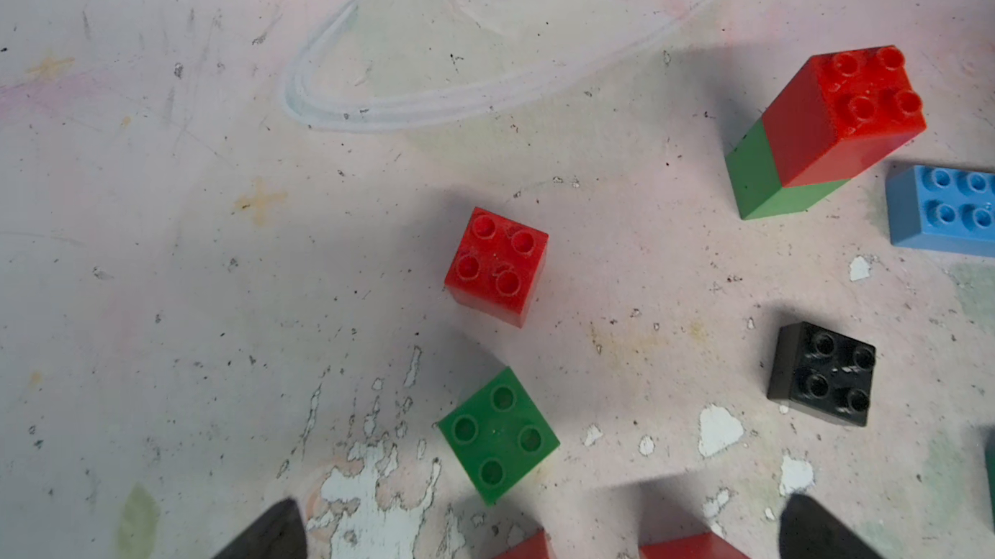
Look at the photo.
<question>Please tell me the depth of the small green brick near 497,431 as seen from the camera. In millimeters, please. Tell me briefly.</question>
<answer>In this image, the depth of the small green brick near 497,431 is roughly 171 mm.</answer>
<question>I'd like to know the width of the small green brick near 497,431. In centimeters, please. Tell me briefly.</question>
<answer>Edge to edge, the small green brick near 497,431 spans 3.1 cm.</answer>
